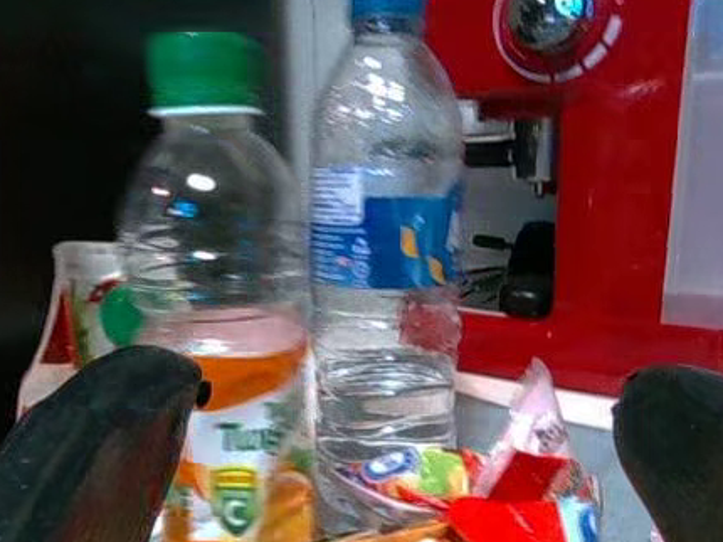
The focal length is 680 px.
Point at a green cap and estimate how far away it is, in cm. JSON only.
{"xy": [195, 68], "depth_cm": 19.7}
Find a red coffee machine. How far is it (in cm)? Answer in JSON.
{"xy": [663, 66], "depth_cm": 37.3}
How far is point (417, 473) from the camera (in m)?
0.23
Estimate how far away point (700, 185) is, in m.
0.37
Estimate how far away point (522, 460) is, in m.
0.18
